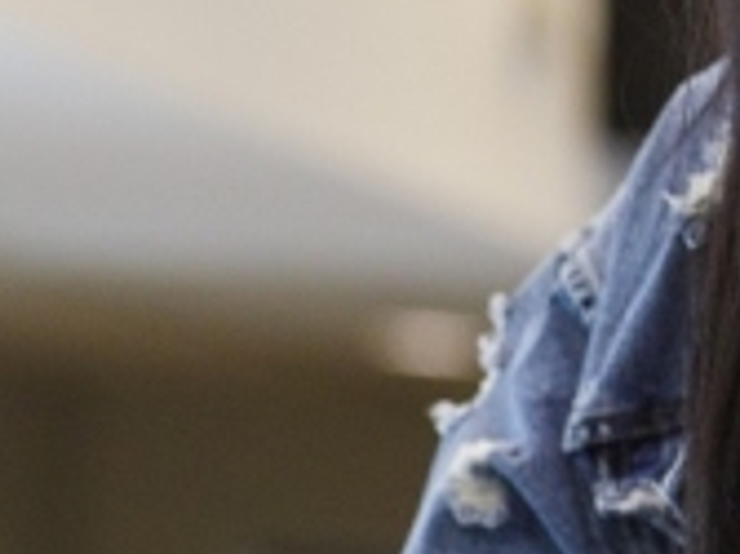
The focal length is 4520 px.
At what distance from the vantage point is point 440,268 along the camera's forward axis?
30.2 feet

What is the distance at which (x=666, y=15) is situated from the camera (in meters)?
2.62

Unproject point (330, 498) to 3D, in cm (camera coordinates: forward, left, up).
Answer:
(1264, 11, -62)

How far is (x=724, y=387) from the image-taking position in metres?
2.21

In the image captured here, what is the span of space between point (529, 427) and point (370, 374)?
928cm

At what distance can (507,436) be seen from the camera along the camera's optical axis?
2394 millimetres

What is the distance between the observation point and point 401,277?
30.9 ft

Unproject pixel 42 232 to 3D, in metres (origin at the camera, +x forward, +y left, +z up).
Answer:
(9.02, 0.65, 0.09)

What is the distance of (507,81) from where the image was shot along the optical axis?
8.75 meters

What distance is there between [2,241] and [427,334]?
61.8 inches

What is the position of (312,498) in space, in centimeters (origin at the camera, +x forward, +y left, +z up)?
(1265, 16, -62)

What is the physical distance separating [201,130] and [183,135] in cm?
6

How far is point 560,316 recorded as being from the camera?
8.01 ft

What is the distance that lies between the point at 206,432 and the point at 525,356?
10.3 m

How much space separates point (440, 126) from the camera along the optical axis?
836cm

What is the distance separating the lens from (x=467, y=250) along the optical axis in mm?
8879
